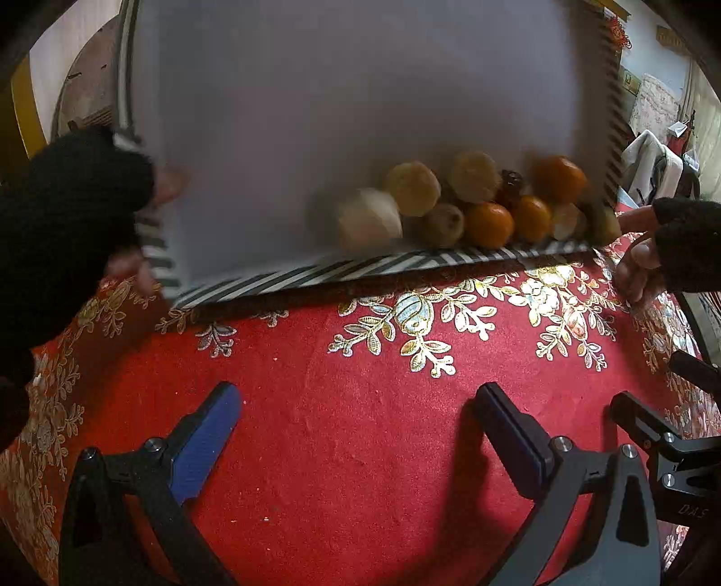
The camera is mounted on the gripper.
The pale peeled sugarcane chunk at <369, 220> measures 3 centimeters across.
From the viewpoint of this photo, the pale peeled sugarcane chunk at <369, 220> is 12 centimeters away.
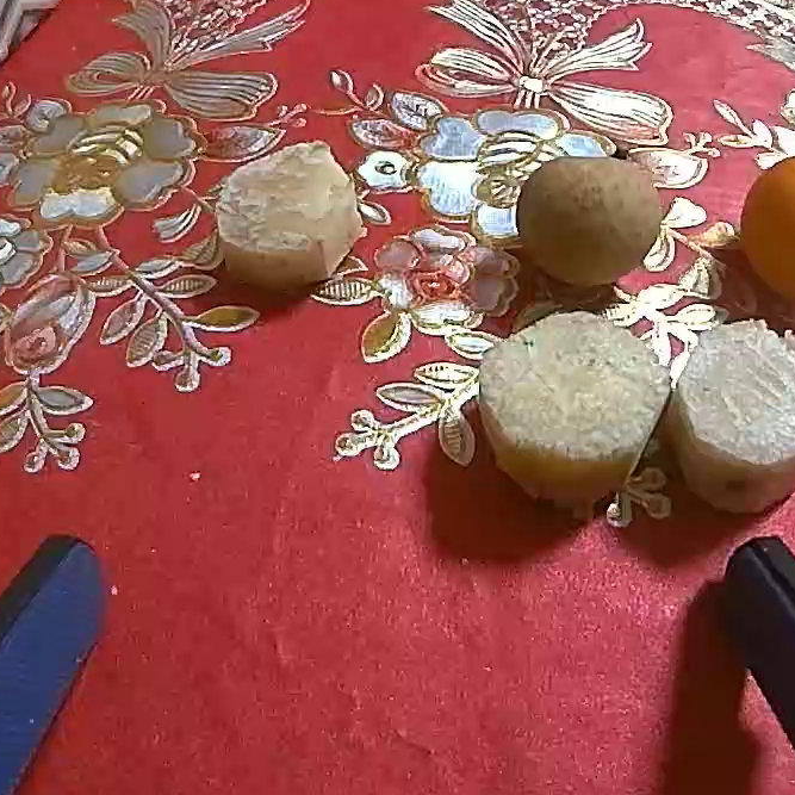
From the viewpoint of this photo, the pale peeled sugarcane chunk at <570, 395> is 11 centimeters away.
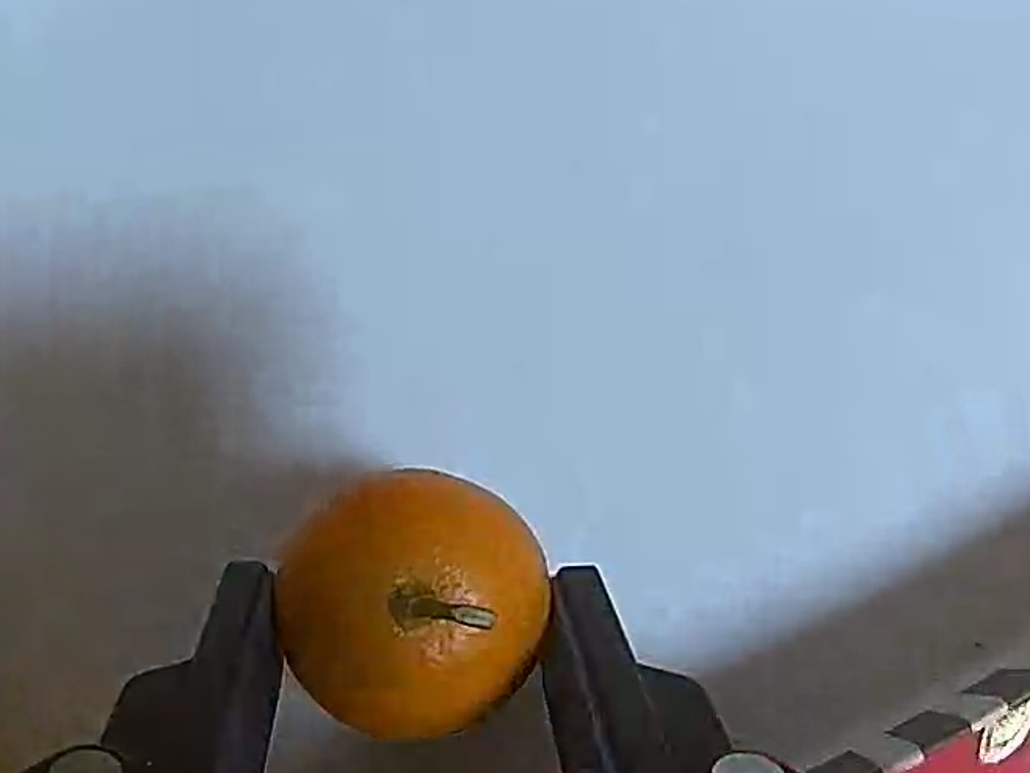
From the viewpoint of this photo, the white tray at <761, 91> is 15 centimeters away.
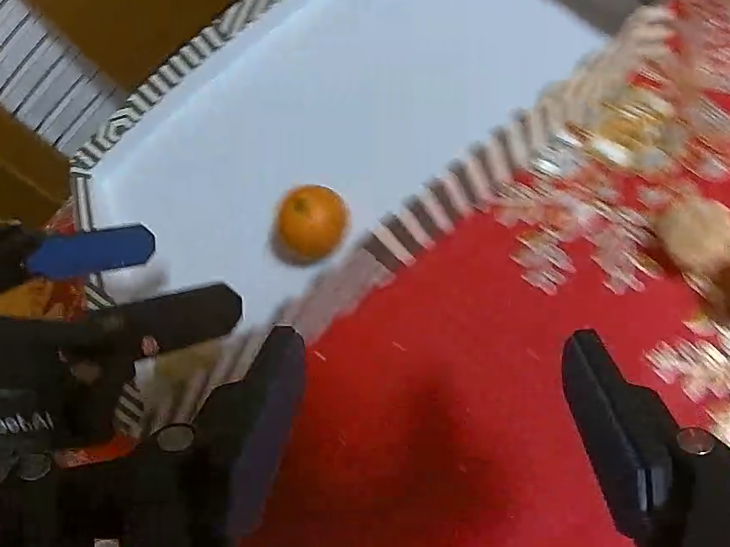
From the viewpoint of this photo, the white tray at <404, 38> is 30 centimeters away.
